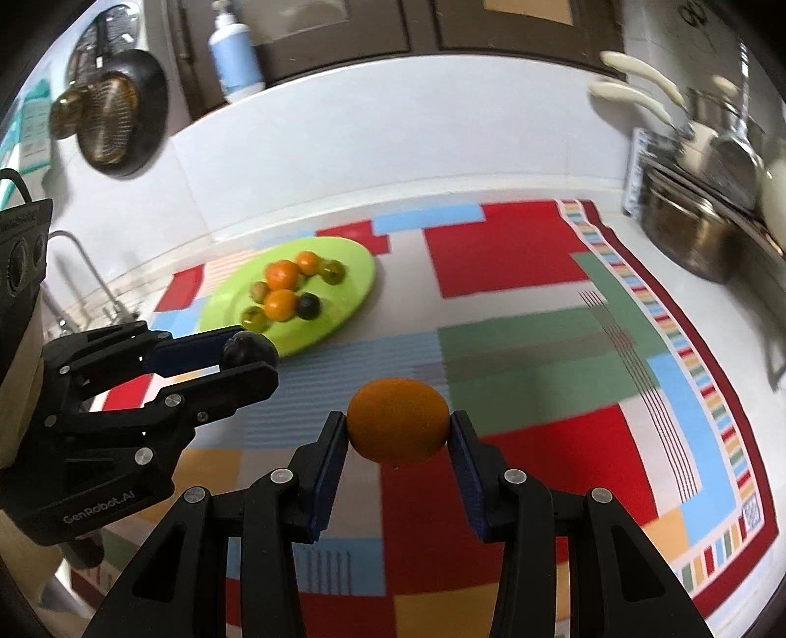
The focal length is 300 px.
the orange at pixel x=397, y=419 width: 38 mm
Euclidean the orange at pixel x=397, y=419–the green plate at pixel x=293, y=335: 203 mm
proximity winner the orange at pixel x=397, y=419 vs the dark fruit at pixel x=244, y=348: the orange
